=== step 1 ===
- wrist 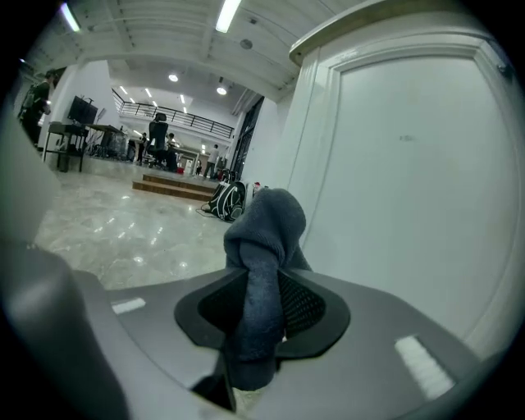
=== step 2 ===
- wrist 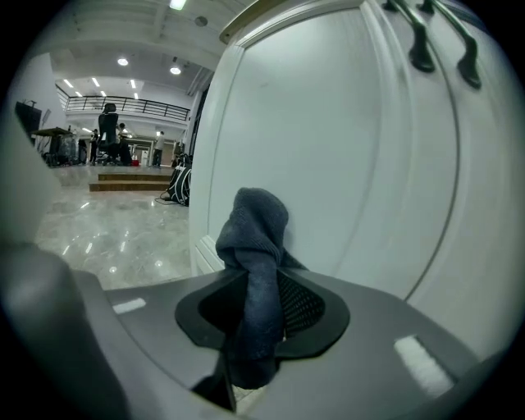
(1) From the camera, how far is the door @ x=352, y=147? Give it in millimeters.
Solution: Looks like 59 millimeters.
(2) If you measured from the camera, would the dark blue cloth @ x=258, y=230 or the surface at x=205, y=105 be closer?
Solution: The dark blue cloth @ x=258, y=230, it seems.
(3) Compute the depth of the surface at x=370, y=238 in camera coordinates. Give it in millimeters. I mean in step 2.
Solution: Depth: 56 millimeters.
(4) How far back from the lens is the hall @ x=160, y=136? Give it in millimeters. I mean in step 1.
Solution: 1784 millimeters.
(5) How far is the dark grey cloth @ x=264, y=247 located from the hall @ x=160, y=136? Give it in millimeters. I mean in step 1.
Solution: I'd say 3002 millimeters.
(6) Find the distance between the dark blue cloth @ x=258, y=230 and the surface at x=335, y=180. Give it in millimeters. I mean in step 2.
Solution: Best guess: 66 millimeters.
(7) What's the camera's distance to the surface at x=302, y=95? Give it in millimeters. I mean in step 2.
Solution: That's 74 millimeters.
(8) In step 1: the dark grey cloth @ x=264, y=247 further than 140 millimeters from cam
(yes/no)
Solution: no
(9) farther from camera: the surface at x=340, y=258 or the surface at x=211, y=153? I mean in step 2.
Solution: I think the surface at x=211, y=153.
